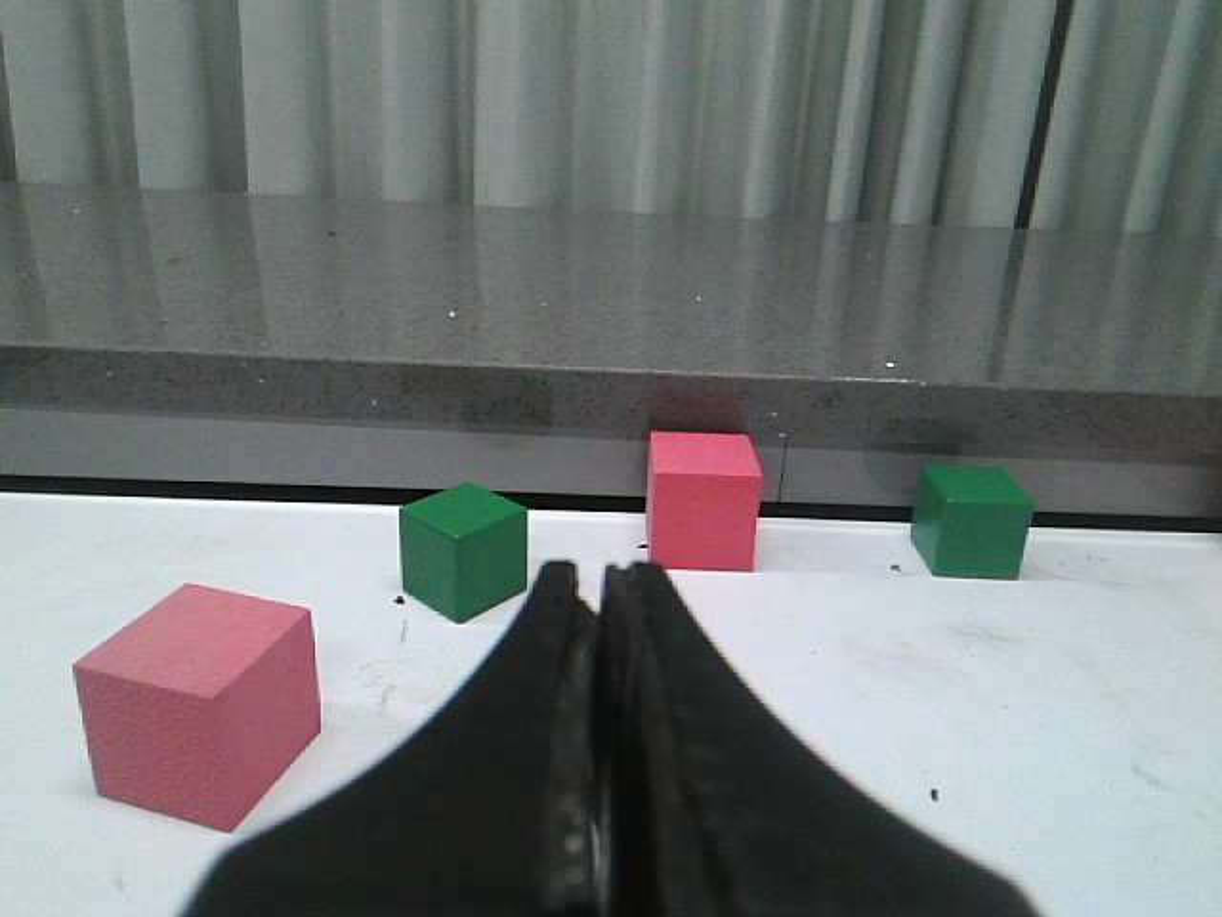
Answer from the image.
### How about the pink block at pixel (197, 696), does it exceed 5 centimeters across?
Yes.

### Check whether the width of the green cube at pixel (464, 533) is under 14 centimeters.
Yes.

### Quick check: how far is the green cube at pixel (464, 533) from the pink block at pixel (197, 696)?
15.8 centimeters.

